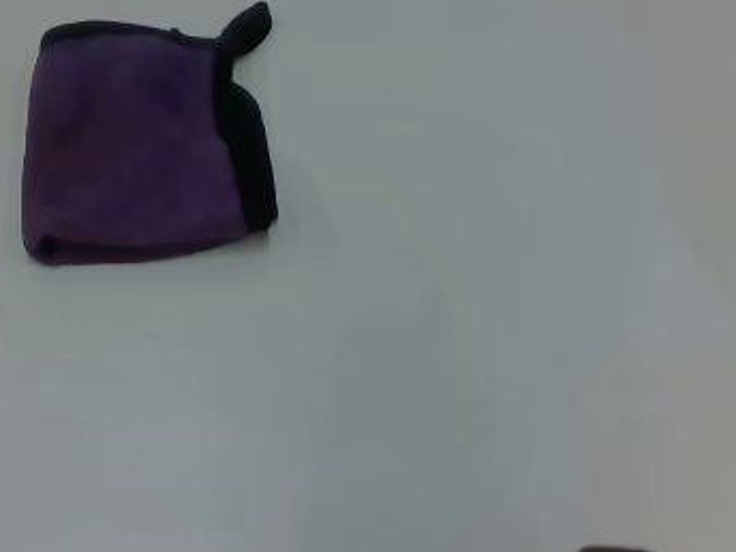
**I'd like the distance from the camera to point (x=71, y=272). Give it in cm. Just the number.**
55.1

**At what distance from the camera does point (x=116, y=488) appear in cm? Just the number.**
49.9

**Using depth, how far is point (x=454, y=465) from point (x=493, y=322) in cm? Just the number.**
7.0

